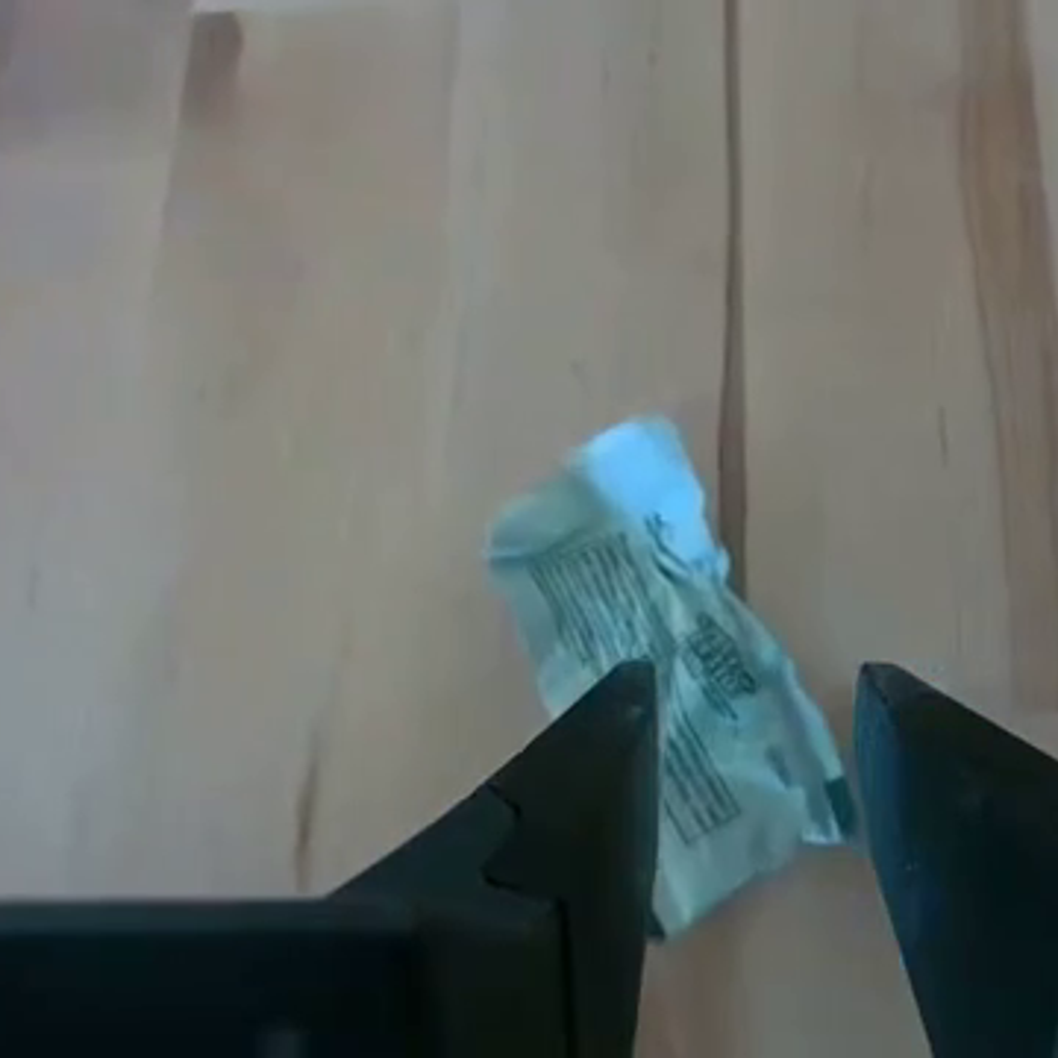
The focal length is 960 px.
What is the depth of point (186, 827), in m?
0.119
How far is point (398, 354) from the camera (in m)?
0.134
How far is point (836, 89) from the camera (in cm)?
14.1
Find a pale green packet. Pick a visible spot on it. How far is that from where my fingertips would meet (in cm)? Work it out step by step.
Where the fingertips would meet: at (761, 704), depth ≈ 11.0 cm
Pale green packet: at (609, 562), depth ≈ 12.0 cm
Forward = object depth - fingertip depth = 12.0 - 11.0 = 1.0 cm
Right of the fingertips ≈ -1.8 cm
Down from the fingertips ≈ -1.6 cm
Distance = √(forward² + right² + down²) = √(1.0² + (-1.8)² + (-1.6)²) = 2.6 cm
